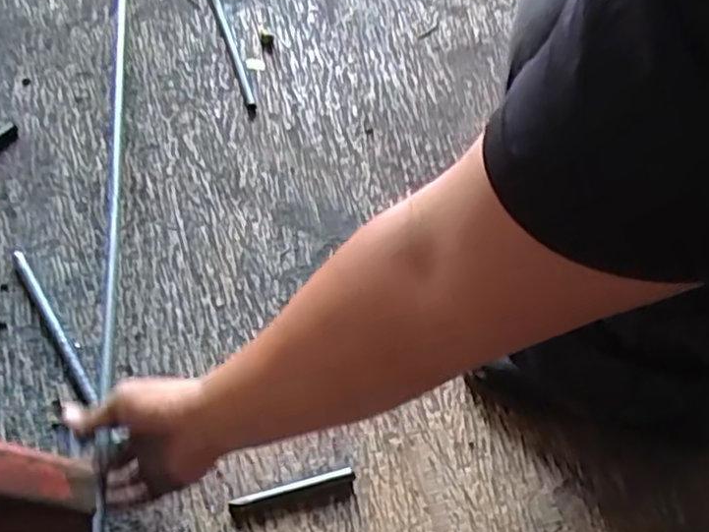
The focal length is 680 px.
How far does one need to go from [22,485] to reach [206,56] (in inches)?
32.87

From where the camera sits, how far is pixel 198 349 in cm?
65.7

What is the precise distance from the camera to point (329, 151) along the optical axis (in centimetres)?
82.5

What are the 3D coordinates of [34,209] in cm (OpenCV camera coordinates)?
(-34.3, -5.6, 74.2)

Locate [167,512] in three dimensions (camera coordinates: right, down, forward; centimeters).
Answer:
(-16.1, 21.2, 55.3)

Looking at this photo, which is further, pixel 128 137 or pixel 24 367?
pixel 128 137

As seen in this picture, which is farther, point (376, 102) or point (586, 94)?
point (376, 102)

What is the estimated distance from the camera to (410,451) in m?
0.609

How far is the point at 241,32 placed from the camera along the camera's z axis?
0.943 m

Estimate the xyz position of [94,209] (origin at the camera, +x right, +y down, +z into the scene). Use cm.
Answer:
(-28.5, -5.8, 76.0)

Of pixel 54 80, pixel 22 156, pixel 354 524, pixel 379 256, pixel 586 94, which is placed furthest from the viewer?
pixel 54 80

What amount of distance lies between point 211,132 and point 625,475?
58.8 cm

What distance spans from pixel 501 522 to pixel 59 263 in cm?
50.6

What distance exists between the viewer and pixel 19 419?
0.599 metres

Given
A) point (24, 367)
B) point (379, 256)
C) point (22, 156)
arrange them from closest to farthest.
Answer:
point (379, 256) → point (24, 367) → point (22, 156)

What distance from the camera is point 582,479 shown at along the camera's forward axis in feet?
1.984

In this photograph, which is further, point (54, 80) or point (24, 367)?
point (54, 80)

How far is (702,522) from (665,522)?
0.119 feet

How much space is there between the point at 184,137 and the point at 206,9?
22.7 centimetres

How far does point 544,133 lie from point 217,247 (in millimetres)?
517

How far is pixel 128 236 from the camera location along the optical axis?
0.733 meters

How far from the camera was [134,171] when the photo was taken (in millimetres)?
780

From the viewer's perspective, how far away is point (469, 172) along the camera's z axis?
1.090 ft
